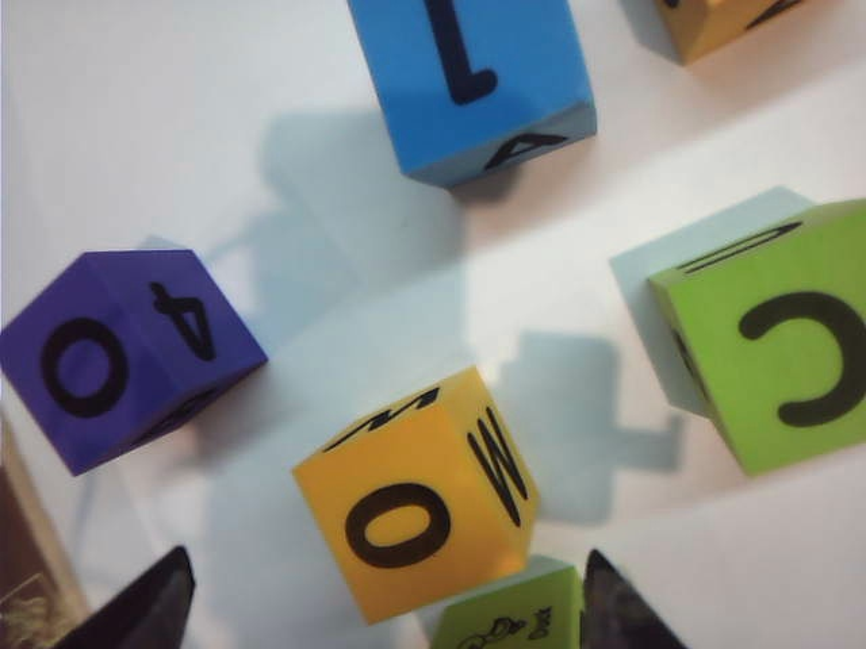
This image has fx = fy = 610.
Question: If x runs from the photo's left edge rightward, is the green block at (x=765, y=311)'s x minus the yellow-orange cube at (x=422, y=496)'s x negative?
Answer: no

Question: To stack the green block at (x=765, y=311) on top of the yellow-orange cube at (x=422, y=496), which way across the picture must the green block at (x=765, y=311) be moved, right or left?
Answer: left

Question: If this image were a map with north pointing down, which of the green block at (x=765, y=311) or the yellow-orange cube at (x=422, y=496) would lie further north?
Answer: the yellow-orange cube

